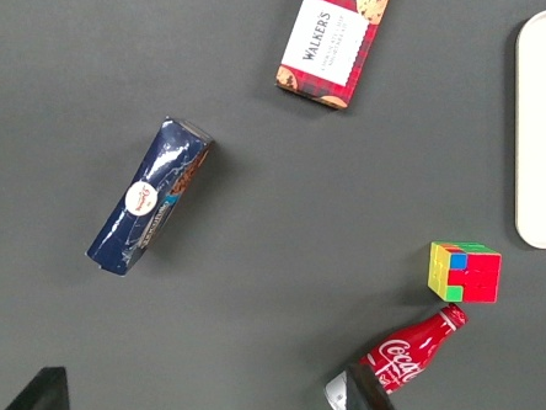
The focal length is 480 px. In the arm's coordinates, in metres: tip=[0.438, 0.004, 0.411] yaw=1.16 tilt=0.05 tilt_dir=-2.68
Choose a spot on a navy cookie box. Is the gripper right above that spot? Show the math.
Navy cookie box: pixel (148, 195)
Going straight down, the gripper lands at: (239, 213)
Error right in the picture ≈ -0.079 m
Error up in the picture ≈ 0.033 m
Picture right, in the arm's axes = (cos(yaw), sin(yaw)) = (cos(1.16), sin(1.16)) = (0.399, 0.917)
Picture up, in the arm's axes = (-sin(yaw), cos(yaw)) = (-0.917, 0.399)
Move = error right × picture right + error up × picture up = -0.079 × (0.399, 0.917) + 0.033 × (-0.917, 0.399) = (-0.062, -0.059) m
Goal = tip + move = (0.438, 0.004) + (-0.062, -0.059) = (0.376, -0.055) m
Length of the move = √((-0.062)² + (-0.059)²) = 0.086 m
Lined up (within 0.02 m)? 0.086 ≥ 0.02, so no
